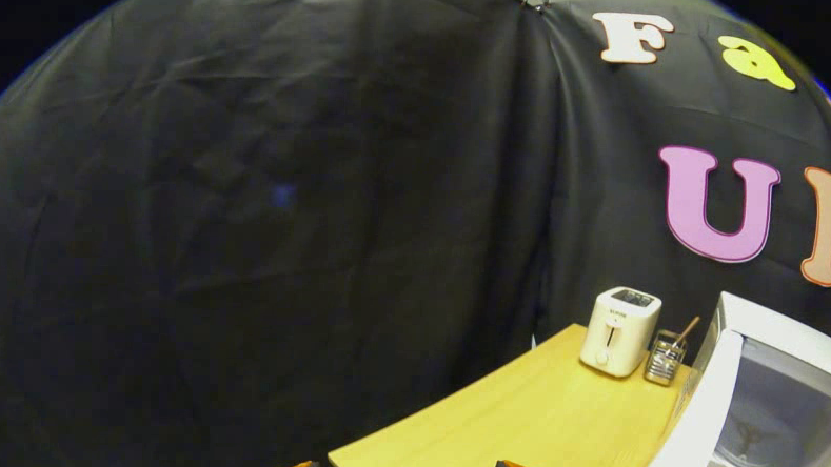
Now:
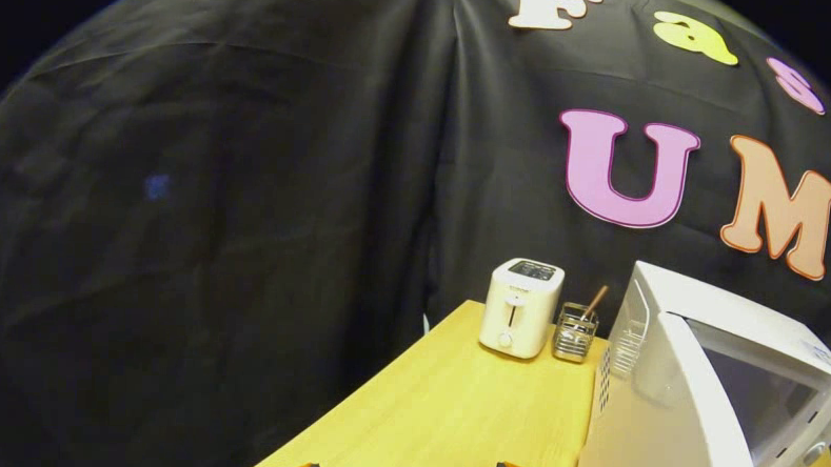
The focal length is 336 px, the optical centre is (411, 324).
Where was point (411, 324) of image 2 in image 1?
[520, 341]
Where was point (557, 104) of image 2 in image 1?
[655, 141]
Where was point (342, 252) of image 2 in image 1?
[469, 270]
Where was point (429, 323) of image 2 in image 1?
[536, 341]
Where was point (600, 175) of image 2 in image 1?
[697, 210]
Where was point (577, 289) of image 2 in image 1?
[672, 319]
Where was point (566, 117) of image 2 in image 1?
[664, 153]
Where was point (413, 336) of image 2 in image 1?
[520, 351]
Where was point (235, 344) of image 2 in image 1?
[371, 336]
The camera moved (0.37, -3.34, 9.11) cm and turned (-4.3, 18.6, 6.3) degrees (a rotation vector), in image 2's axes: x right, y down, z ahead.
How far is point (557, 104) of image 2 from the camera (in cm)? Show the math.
In image 1: (655, 141)
Lens distortion: too large to triangulate
Depth by eye ≈ 56.7 cm
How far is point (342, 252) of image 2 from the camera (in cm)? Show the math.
In image 1: (469, 270)
Lens distortion: too large to triangulate
Depth by eye ≈ 58.4 cm
